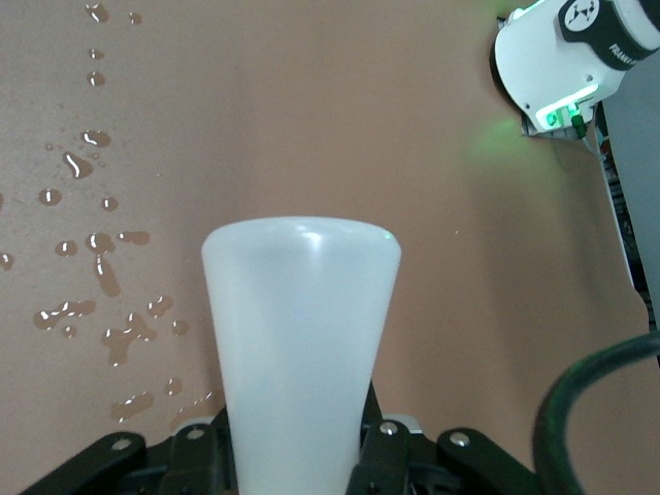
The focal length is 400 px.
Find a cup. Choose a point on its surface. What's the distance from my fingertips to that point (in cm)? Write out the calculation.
Where the fingertips would meet: at (306, 394), depth ≈ 16.4 cm
Cup: at (301, 286), depth ≈ 11.4 cm
Ahead = object depth - fingertip depth = 11.4 - 16.4 = -5.0 cm
Right of the fingertips ≈ 0.2 cm
Down from the fingertips ≈ -4.9 cm
Distance = sqrt(ahead^2 + right^2 + down^2) = sqrt((-5.0)^2 + 0.2^2 + (-4.9)^2) = 7.0 cm
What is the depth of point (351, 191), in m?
0.40
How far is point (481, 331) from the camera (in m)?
0.46
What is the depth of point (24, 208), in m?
0.27
